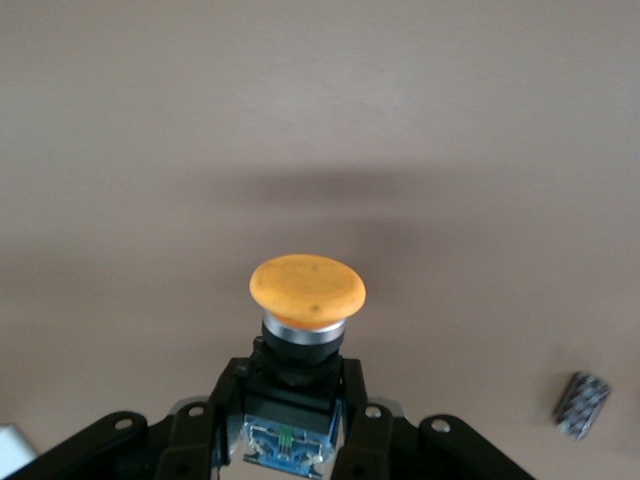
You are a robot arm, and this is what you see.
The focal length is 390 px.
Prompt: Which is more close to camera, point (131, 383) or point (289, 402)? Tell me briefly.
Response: Point (289, 402) is closest.

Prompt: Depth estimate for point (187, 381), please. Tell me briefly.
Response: I'd say 16.5 in.

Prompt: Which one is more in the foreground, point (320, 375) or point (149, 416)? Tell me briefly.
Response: Point (320, 375), I think.

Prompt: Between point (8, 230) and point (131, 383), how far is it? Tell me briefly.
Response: Best guess: 7.9 in.

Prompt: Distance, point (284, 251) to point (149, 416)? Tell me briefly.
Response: My estimate is 9.9 in.

